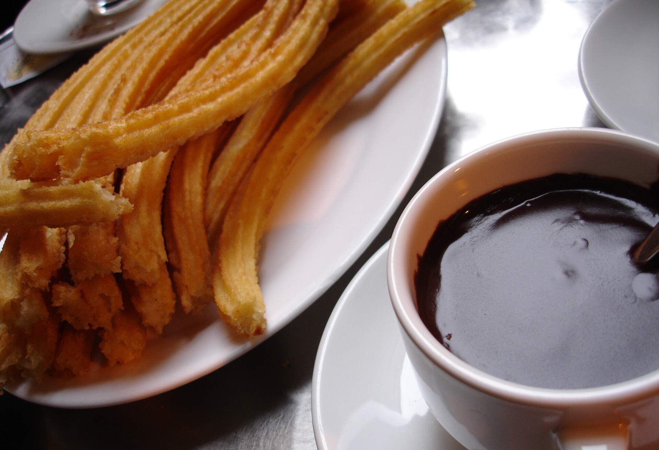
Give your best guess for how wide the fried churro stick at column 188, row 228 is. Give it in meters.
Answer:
I'd say 0.016 m.
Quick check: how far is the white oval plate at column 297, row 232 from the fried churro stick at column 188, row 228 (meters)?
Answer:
Around 0.045 m.
